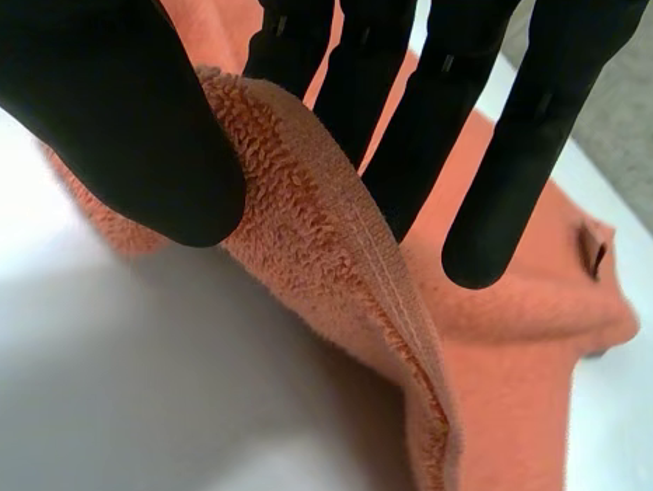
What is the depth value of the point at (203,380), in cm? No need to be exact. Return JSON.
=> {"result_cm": 17}
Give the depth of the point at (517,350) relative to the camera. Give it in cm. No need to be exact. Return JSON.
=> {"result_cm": 29}
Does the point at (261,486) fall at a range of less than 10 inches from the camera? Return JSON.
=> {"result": true}
